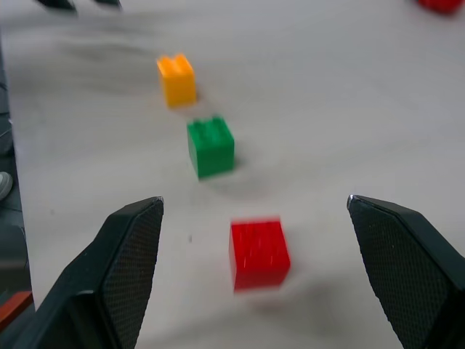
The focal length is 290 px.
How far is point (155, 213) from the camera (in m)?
0.092
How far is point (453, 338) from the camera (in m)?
0.061
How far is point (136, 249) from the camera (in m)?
0.073
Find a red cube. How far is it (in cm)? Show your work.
Pixel: (258, 252)
Endpoints: (254, 219), (263, 287)
Apparent span = √((263 - 254)² + (287 - 219)²) = 69 px
Actual span ≈ 4.1 cm
Distance = focal length × actual span / apparent span = 290 × 4.1 / 69 = 17.2 cm
